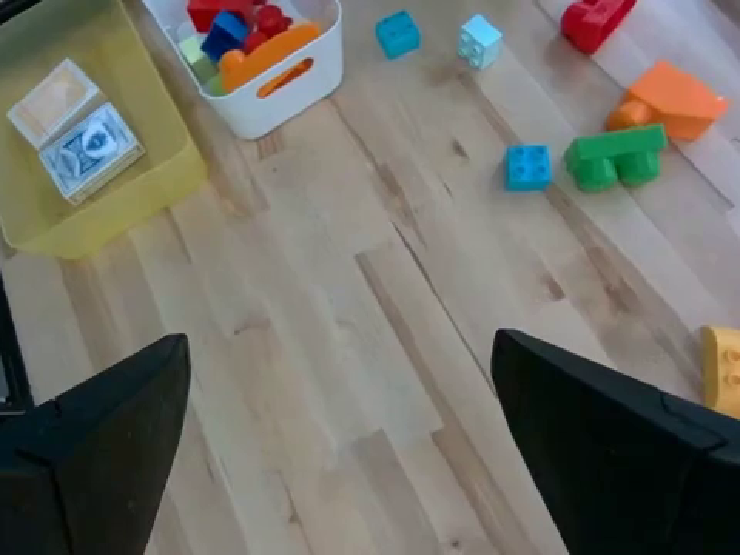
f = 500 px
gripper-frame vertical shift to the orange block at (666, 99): 1.8 inches up
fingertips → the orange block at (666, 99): 16.4 inches
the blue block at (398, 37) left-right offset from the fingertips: 2.9 inches right
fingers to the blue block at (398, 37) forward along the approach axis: 16.4 inches
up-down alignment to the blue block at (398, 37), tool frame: 3.8 inches up
